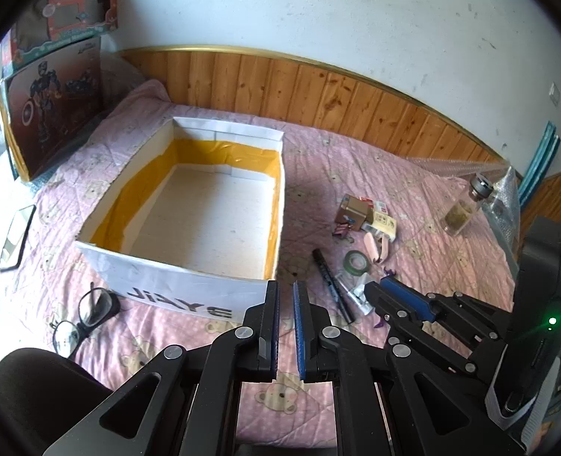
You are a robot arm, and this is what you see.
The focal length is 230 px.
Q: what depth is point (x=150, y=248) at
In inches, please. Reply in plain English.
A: Its depth is about 12.7 inches.
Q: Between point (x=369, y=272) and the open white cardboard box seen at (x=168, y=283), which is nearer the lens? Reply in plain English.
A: Going with the open white cardboard box seen at (x=168, y=283).
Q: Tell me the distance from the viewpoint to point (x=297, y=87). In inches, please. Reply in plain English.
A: I'd say 24.7 inches.
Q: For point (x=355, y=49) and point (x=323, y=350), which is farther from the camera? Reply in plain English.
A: That's point (x=355, y=49).
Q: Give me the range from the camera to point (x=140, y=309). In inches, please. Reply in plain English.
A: Approximately 10.2 inches.
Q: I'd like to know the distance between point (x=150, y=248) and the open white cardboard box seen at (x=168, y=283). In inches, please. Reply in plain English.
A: Straight line: 5.9 inches.
